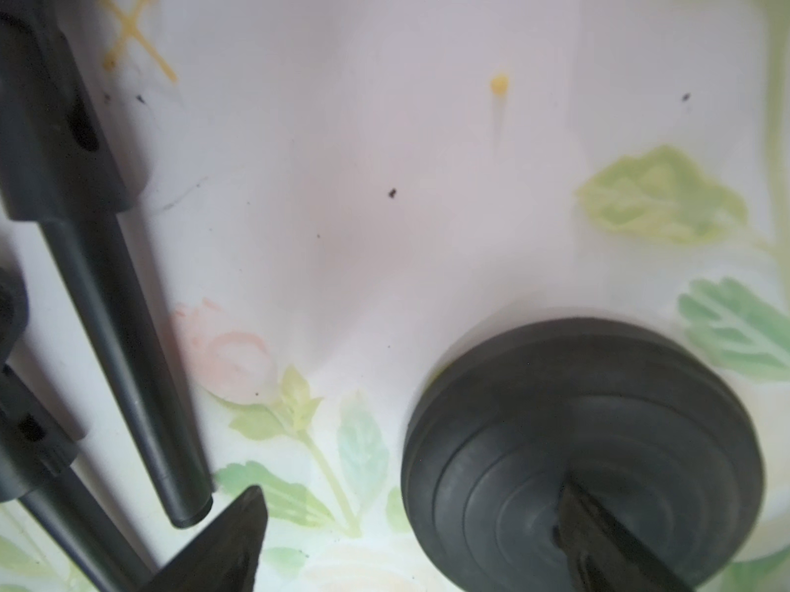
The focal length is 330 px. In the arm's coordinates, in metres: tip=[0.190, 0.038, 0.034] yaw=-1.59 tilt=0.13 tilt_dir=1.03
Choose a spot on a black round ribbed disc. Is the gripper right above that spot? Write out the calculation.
Black round ribbed disc: at (583, 397)
Going straight down, the gripper lands at: (418, 462)
Gap right in the image: about 0.045 m
Gap up in the image: about 0.027 m
Image right, in the arm's axes = (cos(yaw), sin(yaw)) = (cos(-1.59), sin(-1.59)) = (-0.019, -1.000)
Image up, in the arm's axes = (-sin(yaw), cos(yaw)) = (1.000, -0.019)
Move = gap right * image right + gap up * image up = 0.045 * (-0.019, -1.000) + 0.027 * (1.000, -0.019) = (0.026, -0.046) m
New position = tip + move = (0.190, 0.038) + (0.026, -0.046) = (0.216, -0.008) m
Distance to move = sqrt(0.026^2 + (-0.046)^2) = 0.053 m
Lined up (within 0.02 m)? 0.053 >= 0.02, so no
